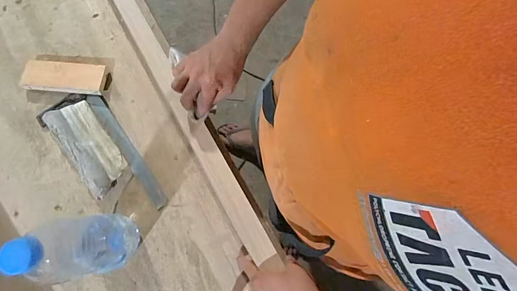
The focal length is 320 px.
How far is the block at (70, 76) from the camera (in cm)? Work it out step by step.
Opposite edges: (22, 73), (108, 80)
Real size ≈ 18.3 cm
Size in the image = √((108 - 22)² + (80 - 73)²) = 86 px
Distance from the camera = focal length · real size / size in the image = 320 · 18.3 / 86 = 68.1 cm
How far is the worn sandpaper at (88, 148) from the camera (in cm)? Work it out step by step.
Opposite edges: (57, 104), (116, 185)
Real size ≈ 19.9 cm
Size in the image = √((116 - 57)² + (185 - 104)²) = 100 px
Distance from the camera = focal length · real size / size in the image = 320 · 19.9 / 100 = 63.7 cm
